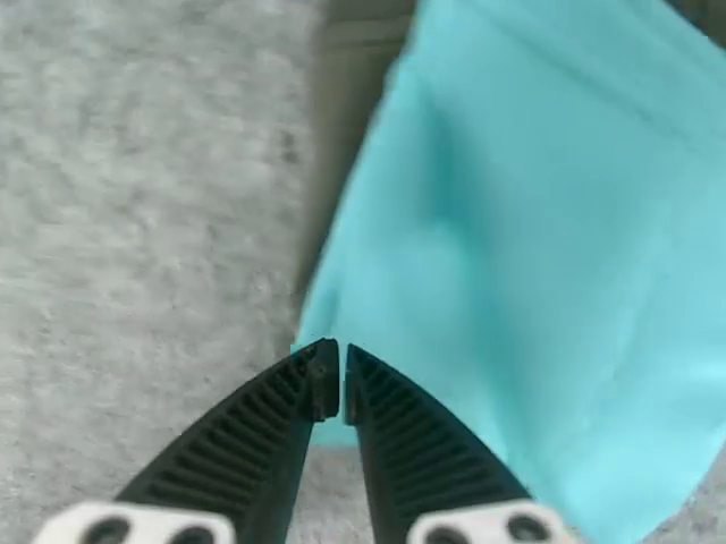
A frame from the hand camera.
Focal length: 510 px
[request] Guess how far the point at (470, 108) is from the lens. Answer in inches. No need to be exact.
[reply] 6
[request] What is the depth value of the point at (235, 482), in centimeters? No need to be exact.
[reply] 8
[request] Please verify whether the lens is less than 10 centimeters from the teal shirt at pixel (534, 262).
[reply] no
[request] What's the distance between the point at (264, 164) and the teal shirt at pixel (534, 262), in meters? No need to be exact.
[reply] 0.10
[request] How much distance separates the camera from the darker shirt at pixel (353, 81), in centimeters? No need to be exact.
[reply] 17
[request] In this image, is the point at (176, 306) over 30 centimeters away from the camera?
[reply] no
